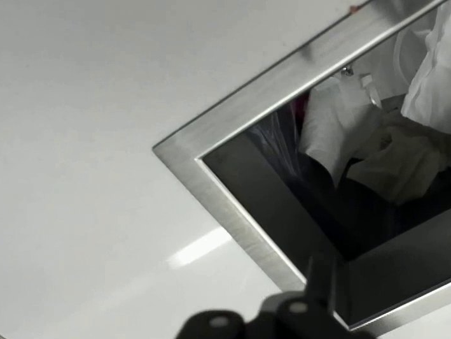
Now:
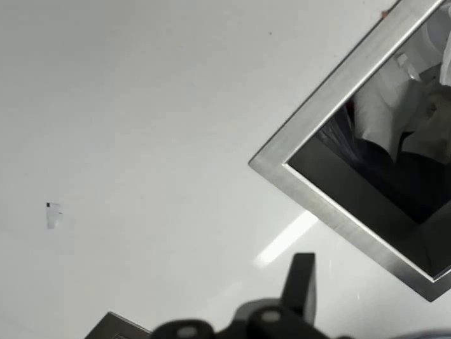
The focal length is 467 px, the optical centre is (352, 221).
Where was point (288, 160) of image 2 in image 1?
[203, 156]
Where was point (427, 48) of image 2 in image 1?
[395, 74]
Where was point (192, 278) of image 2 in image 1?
[55, 274]
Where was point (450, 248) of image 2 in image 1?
[375, 297]
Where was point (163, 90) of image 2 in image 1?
[55, 30]
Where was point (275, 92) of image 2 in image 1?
[202, 69]
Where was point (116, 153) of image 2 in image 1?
out of view
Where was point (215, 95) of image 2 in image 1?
[125, 53]
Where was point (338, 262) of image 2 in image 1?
[242, 289]
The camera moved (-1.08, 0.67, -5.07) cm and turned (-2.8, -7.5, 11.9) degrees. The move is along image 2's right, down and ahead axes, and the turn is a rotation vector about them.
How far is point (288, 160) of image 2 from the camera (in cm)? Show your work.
In image 1: (203, 156)
Lens distortion: small
Corrected for the turn = (203, 156) rotated by (2.8, 7.5, -11.9) degrees = (255, 160)
Parallax in x = 255 - 288 = -33 px
Pixels from centre = 255 - 352 = -97 px
Depth = (focal length · move right - pixels from centre · move ahead) / parallax = (467 · (-1.08) - (-97) · (-5.07)) / (-33) = (-504.36 - 491.79) / (-33) = -996.15 / (-33) = 30.2 cm
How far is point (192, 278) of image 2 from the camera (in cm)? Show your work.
In image 1: (55, 274)
Lens distortion: small
Corrected for the turn = (55, 274) rotated by (2.8, 7.5, -11.9) degrees = (149, 298)
Parallax in x = 149 - 192 = -43 px
Pixels from centre = 149 - 352 = -203 px
Depth = (focal length · move right - pixels from centre · move ahead) / parallax = (467 · (-1.08) - (-203) · (-5.07)) / (-43) = (-504.36 - 1029.21) / (-43) = -1533.57 / (-43) = 35.7 cm
